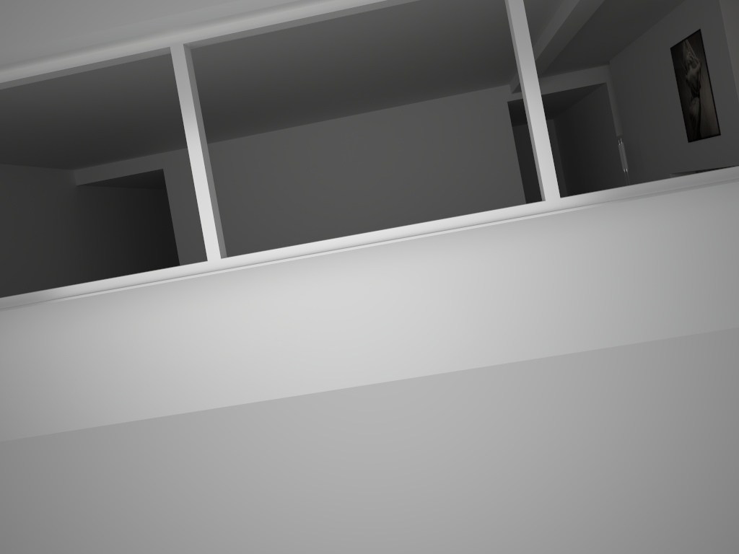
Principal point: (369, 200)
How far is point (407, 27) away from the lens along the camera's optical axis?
529cm

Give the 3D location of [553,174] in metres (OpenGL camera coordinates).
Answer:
(1.01, 0.15, -3.49)

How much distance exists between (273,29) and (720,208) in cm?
282

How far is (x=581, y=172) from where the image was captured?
11396 mm

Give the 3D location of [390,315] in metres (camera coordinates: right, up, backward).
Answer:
(0.13, -0.70, -3.90)

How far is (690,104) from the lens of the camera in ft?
20.9

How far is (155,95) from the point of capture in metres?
6.03

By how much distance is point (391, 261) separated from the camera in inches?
153

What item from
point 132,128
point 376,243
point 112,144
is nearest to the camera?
point 376,243

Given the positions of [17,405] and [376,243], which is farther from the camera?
[17,405]

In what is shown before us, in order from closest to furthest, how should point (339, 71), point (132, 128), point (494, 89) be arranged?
point (339, 71) → point (132, 128) → point (494, 89)

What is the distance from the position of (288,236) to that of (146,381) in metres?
5.41

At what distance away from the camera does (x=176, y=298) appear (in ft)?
13.2

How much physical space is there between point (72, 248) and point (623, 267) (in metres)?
8.10

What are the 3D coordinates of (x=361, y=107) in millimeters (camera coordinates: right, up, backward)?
(-114, 1291, -8757)

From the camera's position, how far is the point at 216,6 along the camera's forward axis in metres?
4.01

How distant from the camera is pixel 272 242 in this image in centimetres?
945

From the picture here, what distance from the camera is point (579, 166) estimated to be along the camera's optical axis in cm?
1144

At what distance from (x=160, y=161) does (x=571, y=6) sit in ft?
21.8

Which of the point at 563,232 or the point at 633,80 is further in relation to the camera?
the point at 633,80

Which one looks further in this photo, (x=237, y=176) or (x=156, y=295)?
(x=237, y=176)

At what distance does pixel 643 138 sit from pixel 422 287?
17.2 ft

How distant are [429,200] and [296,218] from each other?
6.48 ft
